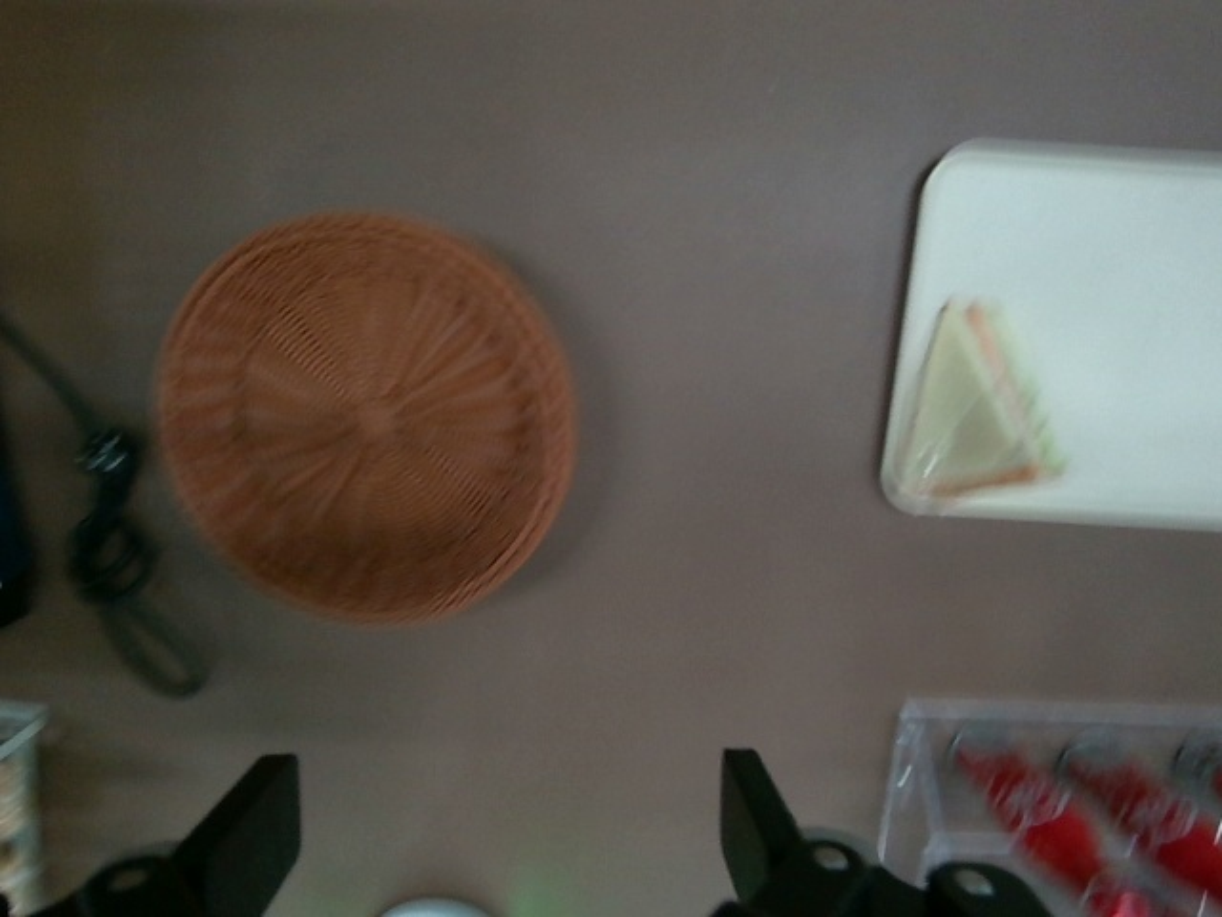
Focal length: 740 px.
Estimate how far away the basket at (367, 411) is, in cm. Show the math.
True size ≈ 29.5 cm
Edge pixels: (159, 418), (573, 418)
Size in the image = 573 - 159 = 414 px
Depth = focal length × true size / size in the image = 740 × 29.5 / 414 = 52.7 cm
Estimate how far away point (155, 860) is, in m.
0.101
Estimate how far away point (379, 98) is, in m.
0.523
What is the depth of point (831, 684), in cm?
62.0
